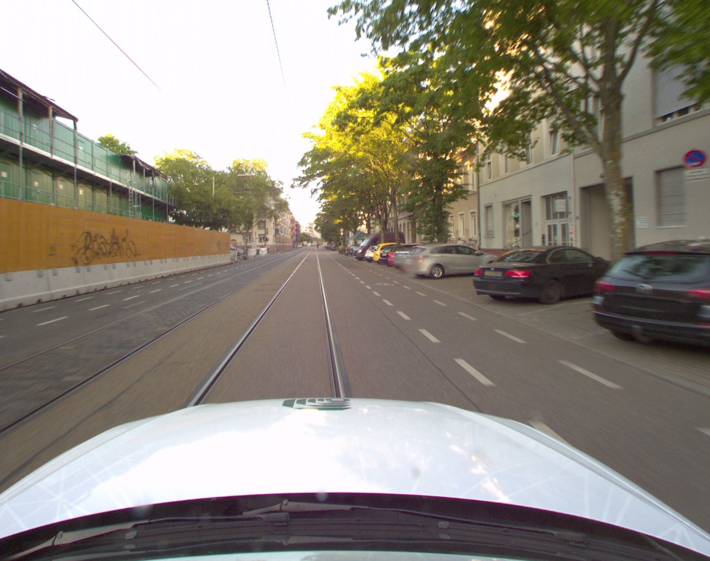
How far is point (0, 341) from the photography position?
675cm

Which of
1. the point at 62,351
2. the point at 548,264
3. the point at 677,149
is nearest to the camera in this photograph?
the point at 62,351

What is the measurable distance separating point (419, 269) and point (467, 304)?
275 inches

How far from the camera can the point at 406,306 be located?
1065 cm

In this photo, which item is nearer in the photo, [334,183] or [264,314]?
[264,314]

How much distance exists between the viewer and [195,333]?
732 cm

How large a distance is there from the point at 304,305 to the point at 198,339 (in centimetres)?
382

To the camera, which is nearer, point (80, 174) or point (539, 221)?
point (539, 221)

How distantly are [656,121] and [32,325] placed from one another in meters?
18.1

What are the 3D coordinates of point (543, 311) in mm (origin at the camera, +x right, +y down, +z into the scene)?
(3974, 621, 9493)

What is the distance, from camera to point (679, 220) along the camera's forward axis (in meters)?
13.1

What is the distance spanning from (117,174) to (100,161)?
316cm

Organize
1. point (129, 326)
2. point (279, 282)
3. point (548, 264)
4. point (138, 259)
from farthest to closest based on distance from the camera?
point (138, 259), point (279, 282), point (548, 264), point (129, 326)

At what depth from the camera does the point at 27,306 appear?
1102 centimetres

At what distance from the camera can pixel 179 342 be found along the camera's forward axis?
22.1 ft

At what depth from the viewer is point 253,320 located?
8258 mm

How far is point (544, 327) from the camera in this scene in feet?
26.6

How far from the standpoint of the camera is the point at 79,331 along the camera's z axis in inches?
302

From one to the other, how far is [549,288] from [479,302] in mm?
1691

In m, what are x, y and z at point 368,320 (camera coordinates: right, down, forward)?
(0.21, 0.78, 8.47)

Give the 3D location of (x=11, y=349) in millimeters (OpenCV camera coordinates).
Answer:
(-5598, 1115, 6247)

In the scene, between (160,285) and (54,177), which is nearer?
(160,285)

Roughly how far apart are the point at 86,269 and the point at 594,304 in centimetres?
1549
